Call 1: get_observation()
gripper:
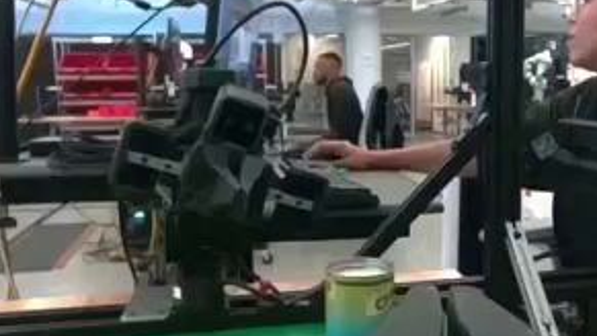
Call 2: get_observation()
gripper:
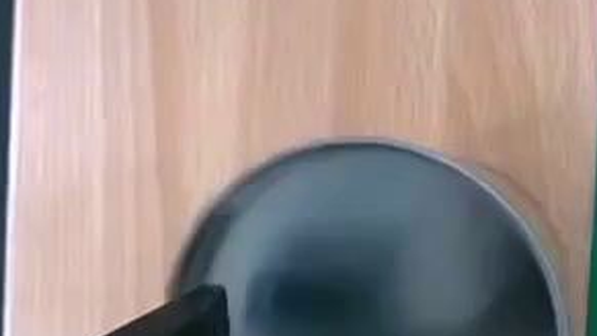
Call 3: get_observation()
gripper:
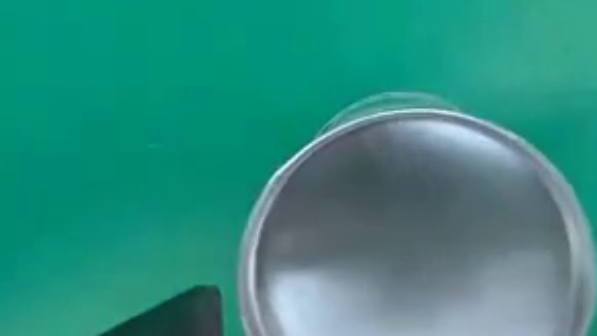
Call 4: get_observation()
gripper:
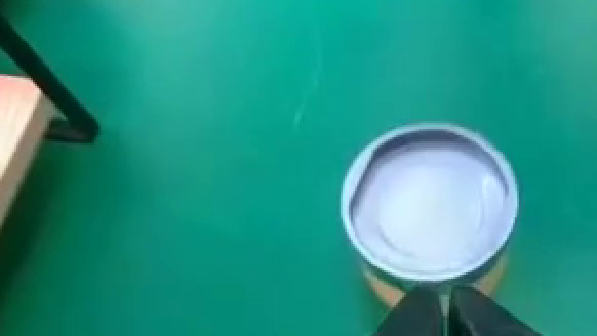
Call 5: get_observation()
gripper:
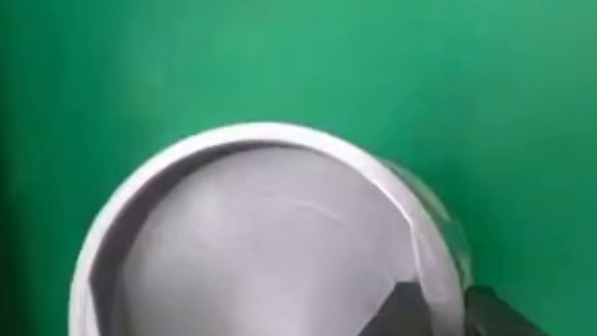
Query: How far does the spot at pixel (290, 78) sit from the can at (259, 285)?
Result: 0.077 m.
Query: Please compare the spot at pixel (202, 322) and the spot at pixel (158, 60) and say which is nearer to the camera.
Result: The spot at pixel (202, 322).
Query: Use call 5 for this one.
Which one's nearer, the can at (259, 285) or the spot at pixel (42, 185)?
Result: The can at (259, 285).
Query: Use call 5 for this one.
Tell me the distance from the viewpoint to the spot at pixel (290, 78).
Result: 0.179 m.
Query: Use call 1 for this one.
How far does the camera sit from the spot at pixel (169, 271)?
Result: 0.858 m.
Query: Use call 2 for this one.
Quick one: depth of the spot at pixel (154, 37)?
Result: 0.226 m.
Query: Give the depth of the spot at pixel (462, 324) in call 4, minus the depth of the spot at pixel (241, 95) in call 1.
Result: -0.532 m.
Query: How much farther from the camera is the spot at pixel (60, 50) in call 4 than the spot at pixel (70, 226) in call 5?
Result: 0.166 m.
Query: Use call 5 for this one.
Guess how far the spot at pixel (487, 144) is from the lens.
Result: 0.155 m.
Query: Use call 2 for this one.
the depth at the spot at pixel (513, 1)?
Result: 0.187 m.
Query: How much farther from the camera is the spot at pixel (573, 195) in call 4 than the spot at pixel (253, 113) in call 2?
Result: 0.067 m.
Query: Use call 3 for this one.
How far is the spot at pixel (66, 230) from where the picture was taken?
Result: 0.215 m.
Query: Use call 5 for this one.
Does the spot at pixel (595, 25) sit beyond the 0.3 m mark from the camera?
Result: No.
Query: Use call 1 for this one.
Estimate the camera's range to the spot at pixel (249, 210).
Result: 0.592 m.
